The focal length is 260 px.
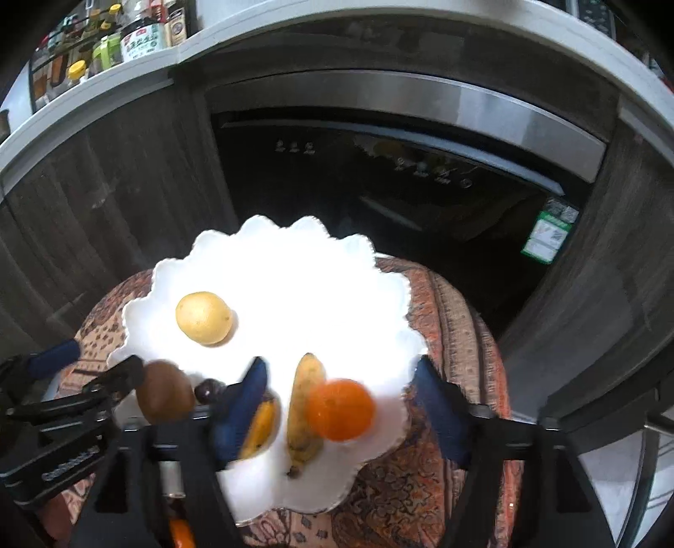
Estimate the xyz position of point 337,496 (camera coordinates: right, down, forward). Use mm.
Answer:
(-2, 120, 116)

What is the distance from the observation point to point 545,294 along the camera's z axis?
28.6 cm

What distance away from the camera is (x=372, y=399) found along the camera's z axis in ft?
0.570

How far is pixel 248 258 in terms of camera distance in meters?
0.277

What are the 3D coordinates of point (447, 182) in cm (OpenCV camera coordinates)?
(12.8, -12.7, 27.1)

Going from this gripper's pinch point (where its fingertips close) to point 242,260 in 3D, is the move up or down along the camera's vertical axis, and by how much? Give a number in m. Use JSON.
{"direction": "up", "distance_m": 0.069}

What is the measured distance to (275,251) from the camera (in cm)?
27.7

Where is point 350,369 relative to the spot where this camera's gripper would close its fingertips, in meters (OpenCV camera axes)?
(0.008, 0.034, 0.092)

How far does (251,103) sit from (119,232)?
323 millimetres

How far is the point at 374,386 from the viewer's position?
193 mm

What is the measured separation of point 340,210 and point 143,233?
38.0 cm

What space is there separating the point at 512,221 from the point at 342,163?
234 millimetres

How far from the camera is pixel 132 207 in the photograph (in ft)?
1.123

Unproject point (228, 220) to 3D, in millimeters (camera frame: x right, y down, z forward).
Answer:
(-264, -165, 560)

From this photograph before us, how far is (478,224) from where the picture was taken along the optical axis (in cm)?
28.6

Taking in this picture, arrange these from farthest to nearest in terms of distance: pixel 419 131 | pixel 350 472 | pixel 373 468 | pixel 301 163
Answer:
pixel 301 163 > pixel 419 131 > pixel 373 468 > pixel 350 472

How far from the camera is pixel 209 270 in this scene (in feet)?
0.873

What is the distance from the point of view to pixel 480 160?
228 millimetres

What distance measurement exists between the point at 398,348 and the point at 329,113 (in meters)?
0.293

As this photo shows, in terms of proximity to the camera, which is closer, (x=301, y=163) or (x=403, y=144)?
(x=403, y=144)

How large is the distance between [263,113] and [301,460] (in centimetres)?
43.8

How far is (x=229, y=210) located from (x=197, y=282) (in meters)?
0.344

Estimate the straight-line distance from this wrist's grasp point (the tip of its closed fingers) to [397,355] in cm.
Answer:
7.6

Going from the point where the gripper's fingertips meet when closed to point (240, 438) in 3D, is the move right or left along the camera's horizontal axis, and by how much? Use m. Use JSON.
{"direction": "left", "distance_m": 0.037}

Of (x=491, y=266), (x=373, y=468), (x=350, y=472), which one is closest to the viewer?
(x=350, y=472)

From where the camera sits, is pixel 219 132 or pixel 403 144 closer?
pixel 403 144
